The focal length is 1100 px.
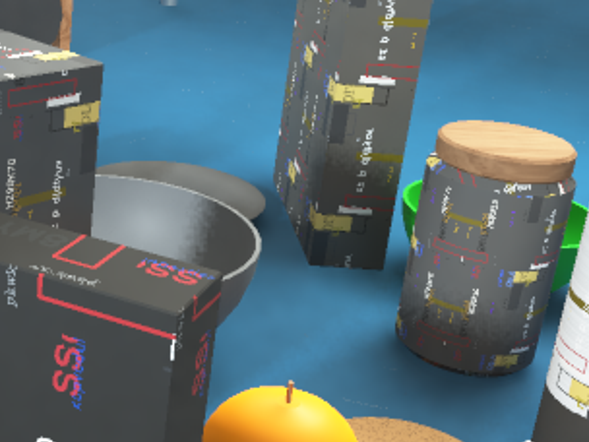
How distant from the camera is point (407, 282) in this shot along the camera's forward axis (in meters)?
0.724

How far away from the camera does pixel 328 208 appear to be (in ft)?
2.701

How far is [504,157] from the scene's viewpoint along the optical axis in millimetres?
664

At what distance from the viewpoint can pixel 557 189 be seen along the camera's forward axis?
0.678 m

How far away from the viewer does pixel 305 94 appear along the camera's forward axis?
893 millimetres

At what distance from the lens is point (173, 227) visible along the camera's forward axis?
0.746 meters
